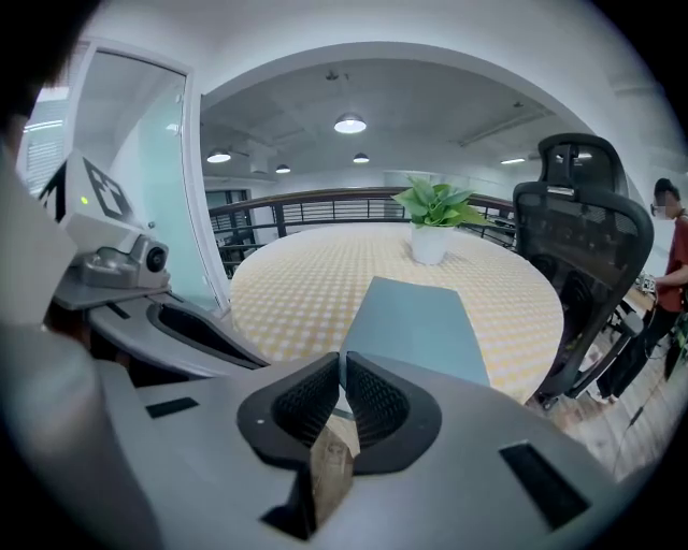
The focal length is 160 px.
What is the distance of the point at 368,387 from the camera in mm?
80

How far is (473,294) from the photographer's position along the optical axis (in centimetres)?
24.9

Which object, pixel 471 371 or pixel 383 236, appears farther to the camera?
pixel 383 236

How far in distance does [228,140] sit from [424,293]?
4957mm

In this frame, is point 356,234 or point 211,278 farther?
point 211,278

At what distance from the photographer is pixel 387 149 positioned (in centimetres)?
415.7

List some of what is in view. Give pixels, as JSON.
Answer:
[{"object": "dark railing", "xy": [323, 202]}]

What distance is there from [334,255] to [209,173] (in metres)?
5.189

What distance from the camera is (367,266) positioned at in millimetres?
377

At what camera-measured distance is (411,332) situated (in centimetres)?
16.0

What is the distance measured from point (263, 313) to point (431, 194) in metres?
0.407

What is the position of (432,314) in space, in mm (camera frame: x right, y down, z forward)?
(114, 52, 186)

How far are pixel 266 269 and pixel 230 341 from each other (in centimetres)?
33.8

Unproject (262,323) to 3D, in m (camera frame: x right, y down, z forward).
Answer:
(-0.116, 0.074, 0.217)

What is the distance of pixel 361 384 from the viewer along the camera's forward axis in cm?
8.5

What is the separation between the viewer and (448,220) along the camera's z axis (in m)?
0.299

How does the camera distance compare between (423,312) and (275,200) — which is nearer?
(423,312)

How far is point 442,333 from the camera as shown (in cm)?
15.9
